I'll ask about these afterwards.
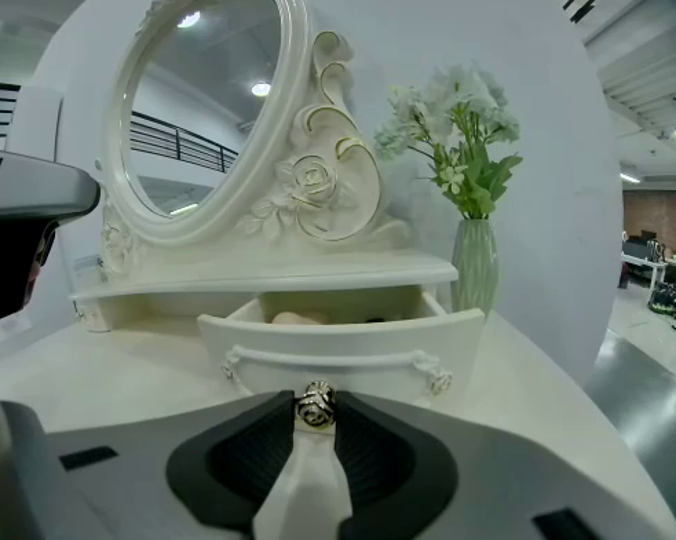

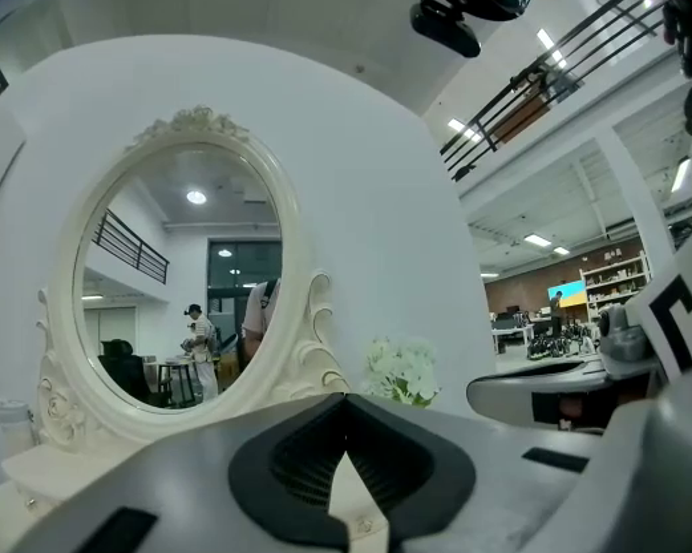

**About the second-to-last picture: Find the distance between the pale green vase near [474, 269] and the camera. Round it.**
0.21 m from the camera.

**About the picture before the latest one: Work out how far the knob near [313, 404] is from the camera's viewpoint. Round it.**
It's roughly 0.09 m from the lens.

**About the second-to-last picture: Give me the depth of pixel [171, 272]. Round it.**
Its depth is about 0.33 m.

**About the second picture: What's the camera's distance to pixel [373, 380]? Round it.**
It's 0.28 m away.

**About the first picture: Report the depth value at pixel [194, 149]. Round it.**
Depth: 3.31 m.

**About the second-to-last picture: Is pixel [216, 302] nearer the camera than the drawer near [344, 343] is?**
No.

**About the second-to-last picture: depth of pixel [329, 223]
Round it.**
The depth is 0.27 m.

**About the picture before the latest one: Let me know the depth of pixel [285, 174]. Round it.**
About 0.26 m.

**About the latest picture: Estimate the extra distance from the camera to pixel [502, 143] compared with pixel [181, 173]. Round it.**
Something like 2.09 m.

